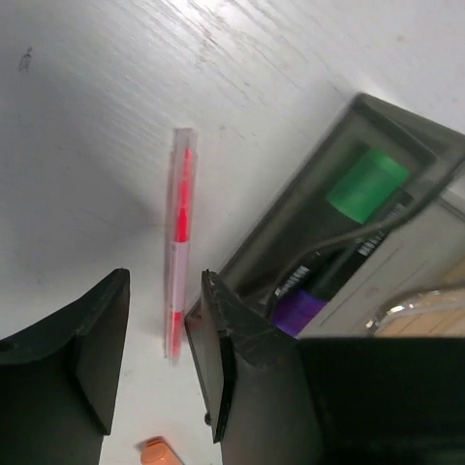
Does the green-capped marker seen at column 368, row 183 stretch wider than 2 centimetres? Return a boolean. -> True
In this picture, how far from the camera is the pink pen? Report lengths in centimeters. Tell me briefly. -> Roughly 18.6 centimetres.
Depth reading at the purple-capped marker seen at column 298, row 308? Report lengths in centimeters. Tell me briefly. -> Maybe 21.8 centimetres.
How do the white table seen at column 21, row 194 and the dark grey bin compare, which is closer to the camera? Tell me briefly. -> Going with the white table.
